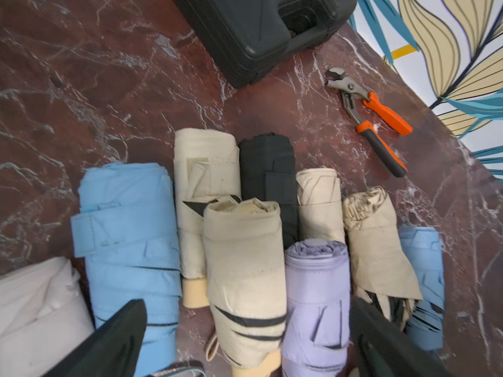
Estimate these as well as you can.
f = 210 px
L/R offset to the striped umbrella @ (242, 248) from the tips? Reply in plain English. Probably 0.2 cm to the left.
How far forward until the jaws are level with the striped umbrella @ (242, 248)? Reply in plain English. Around 5.5 cm to go.
